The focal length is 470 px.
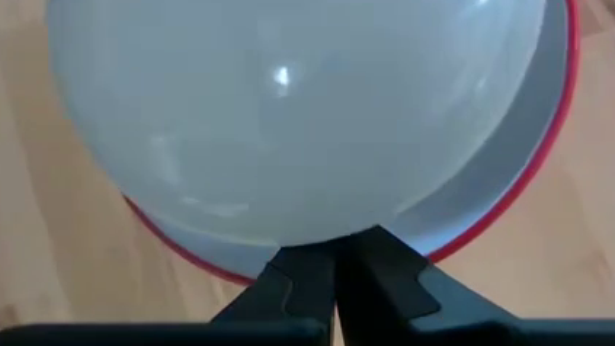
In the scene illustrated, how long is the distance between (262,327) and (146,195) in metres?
0.066

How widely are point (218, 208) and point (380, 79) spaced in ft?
0.127

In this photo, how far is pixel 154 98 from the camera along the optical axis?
3.49 inches

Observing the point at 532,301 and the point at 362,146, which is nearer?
the point at 362,146

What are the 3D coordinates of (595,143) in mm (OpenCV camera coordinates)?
(139, -14, 228)

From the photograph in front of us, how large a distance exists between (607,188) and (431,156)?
0.187 meters

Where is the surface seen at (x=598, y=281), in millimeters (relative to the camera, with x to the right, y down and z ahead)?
(139, 52, 229)

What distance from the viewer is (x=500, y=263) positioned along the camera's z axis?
236mm

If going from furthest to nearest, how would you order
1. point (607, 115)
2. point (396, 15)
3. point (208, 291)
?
point (208, 291), point (607, 115), point (396, 15)

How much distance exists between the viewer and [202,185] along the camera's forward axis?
3.55 inches

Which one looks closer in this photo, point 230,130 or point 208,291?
point 230,130

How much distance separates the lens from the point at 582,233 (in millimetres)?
230

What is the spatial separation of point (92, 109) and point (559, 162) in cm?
21.5

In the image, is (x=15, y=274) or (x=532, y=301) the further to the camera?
(x=15, y=274)

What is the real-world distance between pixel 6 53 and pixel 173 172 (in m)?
0.250

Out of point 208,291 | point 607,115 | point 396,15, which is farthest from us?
point 208,291

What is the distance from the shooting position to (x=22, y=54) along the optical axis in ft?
0.894

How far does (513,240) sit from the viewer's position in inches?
9.24

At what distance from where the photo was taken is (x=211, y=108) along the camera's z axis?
87 mm

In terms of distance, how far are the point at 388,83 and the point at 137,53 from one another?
0.048 m

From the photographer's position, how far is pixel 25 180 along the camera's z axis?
273mm

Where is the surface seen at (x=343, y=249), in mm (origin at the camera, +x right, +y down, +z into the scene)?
(6, 14, 86)

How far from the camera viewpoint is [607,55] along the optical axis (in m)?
0.226
